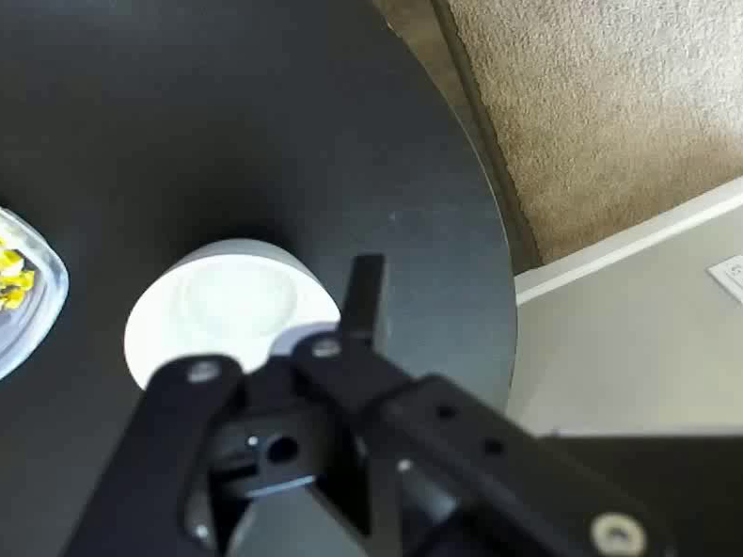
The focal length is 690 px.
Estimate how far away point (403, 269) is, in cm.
62.0
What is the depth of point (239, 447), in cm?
11.0
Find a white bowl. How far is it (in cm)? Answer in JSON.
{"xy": [241, 294], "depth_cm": 61.0}
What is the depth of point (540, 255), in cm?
135.0
